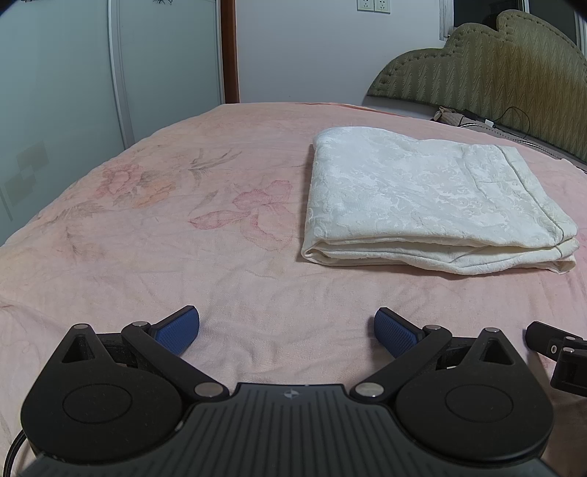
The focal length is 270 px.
[INFO] depth reading for the spot at (110,207) (inches): 10.1
[INFO] camera depth of the pink floral bedsheet at (165,228) (inches): 9.0
[INFO] farther target (the spot at (208,257), the spot at (249,164)): spot at (249,164)
